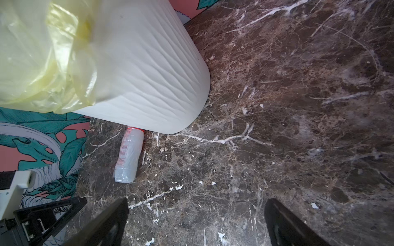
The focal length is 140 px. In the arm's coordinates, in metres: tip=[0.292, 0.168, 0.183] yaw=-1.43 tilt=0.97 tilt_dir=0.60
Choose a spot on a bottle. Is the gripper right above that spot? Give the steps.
Bottle: pixel (128, 157)
Where the gripper would land: (252, 193)
Error right in the picture ≈ -0.273 m
Error up in the picture ≈ 0.069 m
Picture right, in the arm's axes = (cos(yaw), sin(yaw)) = (cos(-1.43), sin(-1.43)) = (0.140, -0.990)
Picture up, in the arm's axes = (-sin(yaw), cos(yaw)) = (0.990, 0.140)
Move = error right × picture right + error up × picture up = -0.273 × (0.140, -0.990) + 0.069 × (0.990, 0.140) = (0.030, 0.280) m
New position = tip + move = (0.292, 0.168) + (0.030, 0.280) = (0.322, 0.448) m
Length of the move = √(0.030² + 0.280²) = 0.282 m
Lined up (within 0.02 m)? 0.282 ≥ 0.02, so no
